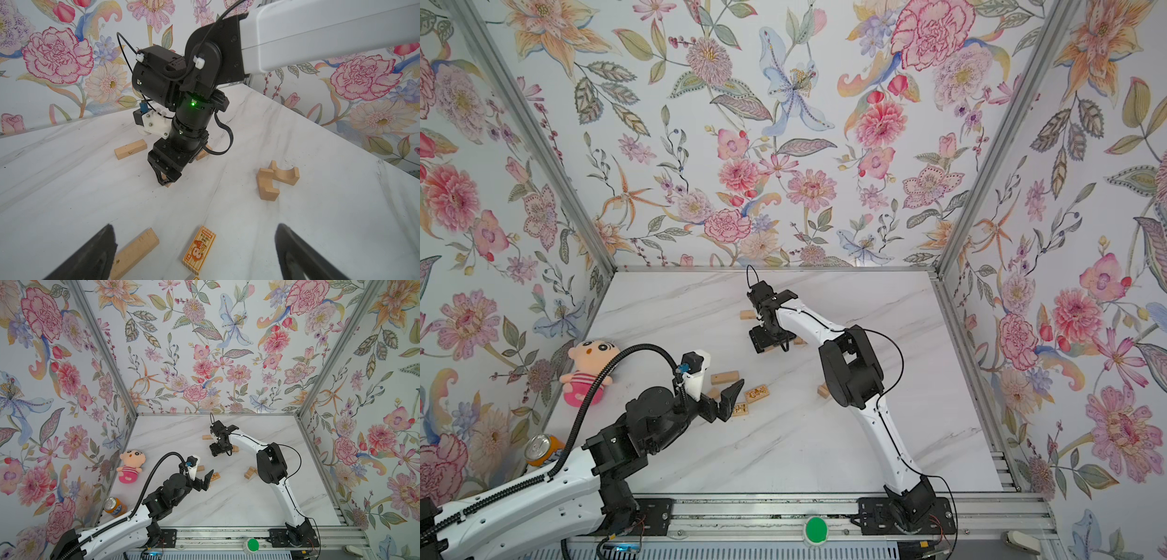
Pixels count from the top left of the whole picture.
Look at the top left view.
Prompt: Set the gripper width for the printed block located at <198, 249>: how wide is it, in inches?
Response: 1.1 in

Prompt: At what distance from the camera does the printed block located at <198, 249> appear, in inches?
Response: 10.1 in

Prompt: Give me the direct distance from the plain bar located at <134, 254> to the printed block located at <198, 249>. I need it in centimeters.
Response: 9.9 cm

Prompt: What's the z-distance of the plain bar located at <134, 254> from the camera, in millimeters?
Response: 247 mm

